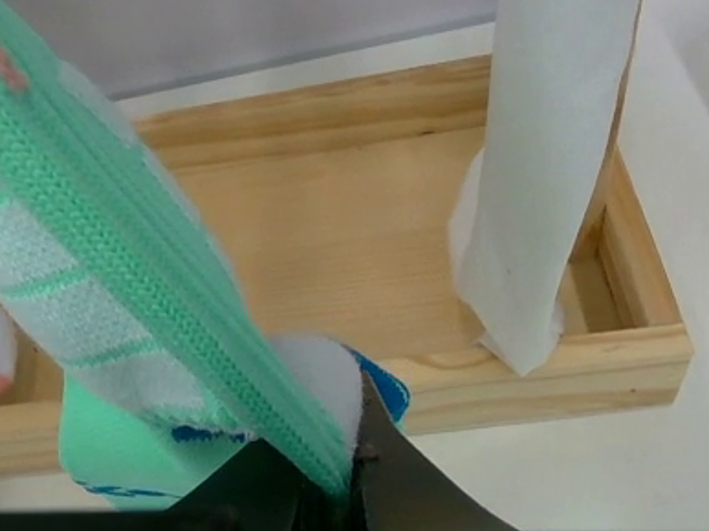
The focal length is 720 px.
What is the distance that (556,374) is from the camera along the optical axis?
0.330 meters

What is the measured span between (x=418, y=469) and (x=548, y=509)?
27.3 cm

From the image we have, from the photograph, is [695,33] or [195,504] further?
[695,33]

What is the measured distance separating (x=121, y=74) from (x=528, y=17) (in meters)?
0.513

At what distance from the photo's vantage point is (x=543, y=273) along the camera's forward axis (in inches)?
9.51

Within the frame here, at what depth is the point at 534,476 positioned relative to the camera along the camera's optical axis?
0.347 meters

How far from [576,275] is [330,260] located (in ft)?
0.479

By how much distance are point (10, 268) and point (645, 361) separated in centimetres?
30.2

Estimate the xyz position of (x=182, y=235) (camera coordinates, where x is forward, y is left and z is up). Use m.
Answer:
(0.081, 0.020, 0.003)

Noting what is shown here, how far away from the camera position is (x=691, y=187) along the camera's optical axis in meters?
0.442

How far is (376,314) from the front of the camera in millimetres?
418

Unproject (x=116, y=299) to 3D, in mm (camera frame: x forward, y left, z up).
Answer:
(80, 27, -4)

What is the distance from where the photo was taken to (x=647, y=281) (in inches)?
13.60

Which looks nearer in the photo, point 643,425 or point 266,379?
point 266,379

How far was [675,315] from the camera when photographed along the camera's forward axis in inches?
13.09

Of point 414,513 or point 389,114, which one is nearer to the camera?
point 414,513

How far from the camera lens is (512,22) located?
0.610ft

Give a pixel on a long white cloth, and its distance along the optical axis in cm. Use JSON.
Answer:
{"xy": [561, 134], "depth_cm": 20.0}
